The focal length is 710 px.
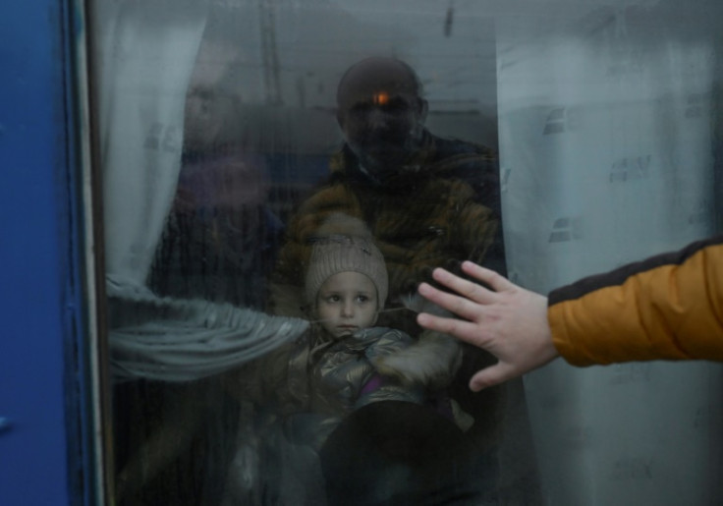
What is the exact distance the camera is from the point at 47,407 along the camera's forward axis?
1.27m

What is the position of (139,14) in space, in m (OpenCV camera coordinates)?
(-0.42, -0.46, 1.36)

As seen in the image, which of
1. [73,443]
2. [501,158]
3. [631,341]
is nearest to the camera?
[631,341]

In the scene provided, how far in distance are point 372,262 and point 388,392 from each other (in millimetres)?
277

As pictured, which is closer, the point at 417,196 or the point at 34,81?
the point at 34,81

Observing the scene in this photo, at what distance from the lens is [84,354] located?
1.30 m

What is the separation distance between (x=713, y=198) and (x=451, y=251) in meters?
0.64

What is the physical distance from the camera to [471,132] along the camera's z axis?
1.51 m

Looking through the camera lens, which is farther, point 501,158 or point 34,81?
point 501,158

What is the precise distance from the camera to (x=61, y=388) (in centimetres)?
128

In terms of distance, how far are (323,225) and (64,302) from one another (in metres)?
0.52

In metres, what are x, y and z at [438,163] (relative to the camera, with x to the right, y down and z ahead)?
(0.16, -0.19, 1.50)

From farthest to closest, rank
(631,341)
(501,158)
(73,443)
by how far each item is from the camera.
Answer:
(501,158) > (73,443) > (631,341)

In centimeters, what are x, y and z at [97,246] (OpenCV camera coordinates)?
(-49, -1, 133)

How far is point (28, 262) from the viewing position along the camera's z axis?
1.25m

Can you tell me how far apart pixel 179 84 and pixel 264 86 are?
6.5 inches

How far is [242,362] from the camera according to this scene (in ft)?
4.79

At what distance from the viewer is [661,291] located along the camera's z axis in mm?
1062

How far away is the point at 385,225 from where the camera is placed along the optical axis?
4.93ft

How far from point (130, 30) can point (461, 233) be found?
78cm

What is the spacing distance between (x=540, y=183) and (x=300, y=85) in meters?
0.57

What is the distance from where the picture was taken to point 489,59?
1509 mm
